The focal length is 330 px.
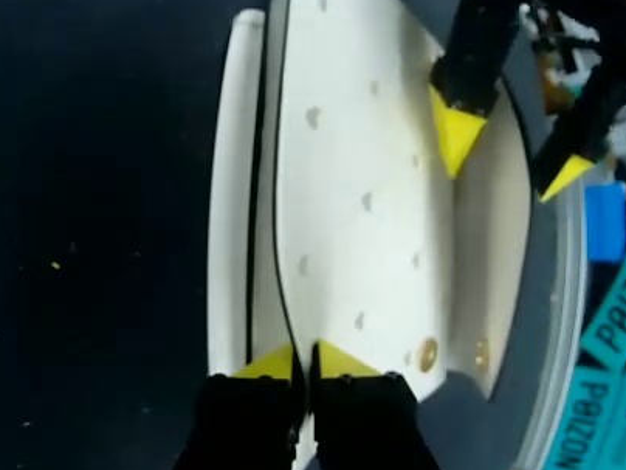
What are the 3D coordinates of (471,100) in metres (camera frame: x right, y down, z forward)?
(0.069, -0.057, 0.121)

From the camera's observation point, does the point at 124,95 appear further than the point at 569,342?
No

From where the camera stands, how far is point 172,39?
0.411ft

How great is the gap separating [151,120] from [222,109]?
0.03m

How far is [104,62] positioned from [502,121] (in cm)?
18.7

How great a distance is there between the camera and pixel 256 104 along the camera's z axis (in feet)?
0.48

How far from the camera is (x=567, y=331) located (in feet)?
1.99

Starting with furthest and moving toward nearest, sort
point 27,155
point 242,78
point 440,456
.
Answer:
1. point 440,456
2. point 242,78
3. point 27,155

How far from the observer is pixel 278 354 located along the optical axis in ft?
0.32

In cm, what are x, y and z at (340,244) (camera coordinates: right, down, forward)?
(1.0, 0.3, 12.0)

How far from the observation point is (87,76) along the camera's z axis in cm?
10.5

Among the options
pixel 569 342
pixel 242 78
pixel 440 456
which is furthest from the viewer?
pixel 569 342

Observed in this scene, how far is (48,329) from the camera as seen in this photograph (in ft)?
0.32

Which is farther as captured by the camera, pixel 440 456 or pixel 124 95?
pixel 440 456

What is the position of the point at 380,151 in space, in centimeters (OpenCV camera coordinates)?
(2.8, -3.5, 13.3)

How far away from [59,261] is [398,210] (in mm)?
145

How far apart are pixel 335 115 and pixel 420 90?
6.5 centimetres

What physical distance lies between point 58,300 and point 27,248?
0.079 ft

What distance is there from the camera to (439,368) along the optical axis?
0.561 ft

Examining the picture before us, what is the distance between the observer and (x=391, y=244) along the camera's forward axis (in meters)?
0.14

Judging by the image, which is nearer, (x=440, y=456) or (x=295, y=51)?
(x=295, y=51)

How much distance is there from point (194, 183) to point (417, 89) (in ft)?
0.38

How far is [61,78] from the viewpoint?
0.10 meters
